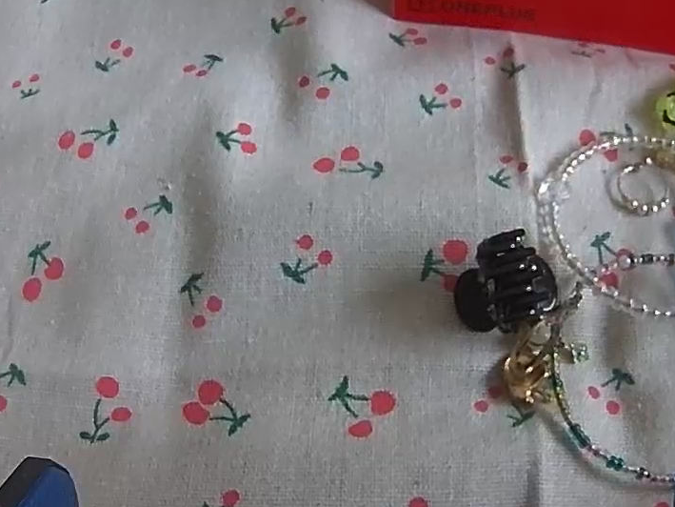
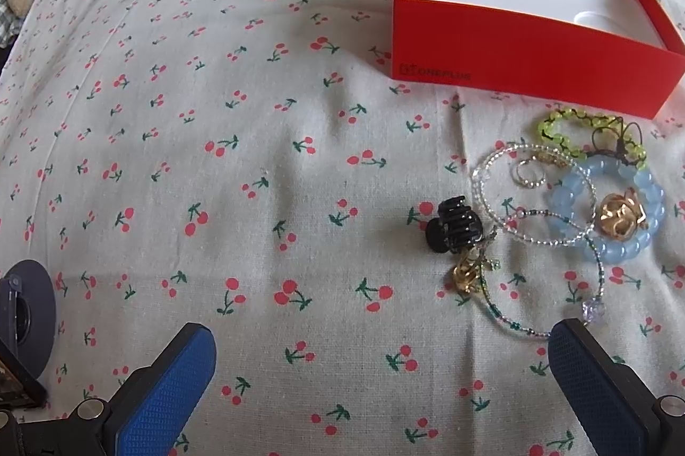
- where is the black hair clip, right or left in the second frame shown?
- right
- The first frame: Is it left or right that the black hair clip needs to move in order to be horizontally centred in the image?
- left
